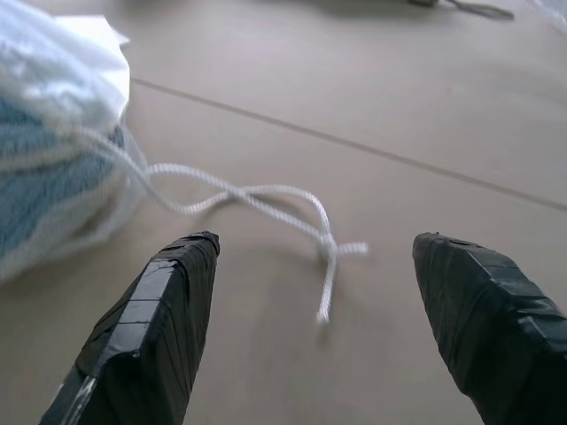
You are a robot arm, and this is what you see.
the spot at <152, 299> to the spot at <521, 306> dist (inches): 2.6
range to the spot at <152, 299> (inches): 2.5
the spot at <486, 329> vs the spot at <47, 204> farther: spot at <47, 204>
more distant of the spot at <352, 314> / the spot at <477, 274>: spot at <352, 314>
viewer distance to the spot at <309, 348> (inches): 4.6
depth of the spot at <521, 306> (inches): 2.4
